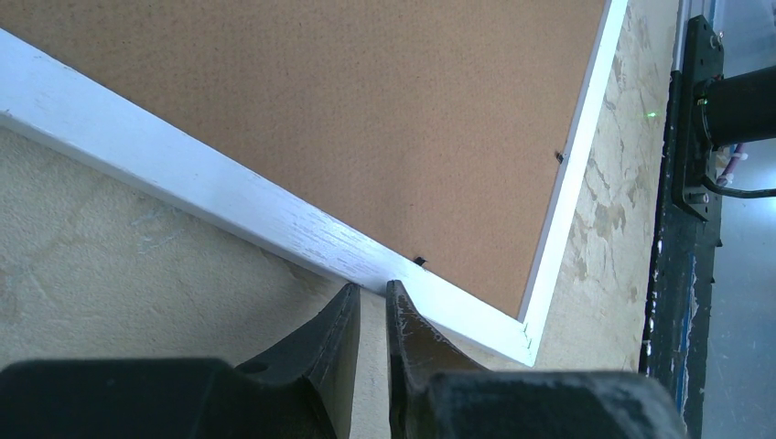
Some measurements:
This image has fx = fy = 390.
**Question:** remaining TCP advance to the brown backing board seen at (392, 104)?
**Answer:** ~8.0 cm

**Question:** If the jaws kept going straight ahead, would they pass within 2 cm of the brown backing board seen at (392, 104)? Return a boolean.
**Answer:** false

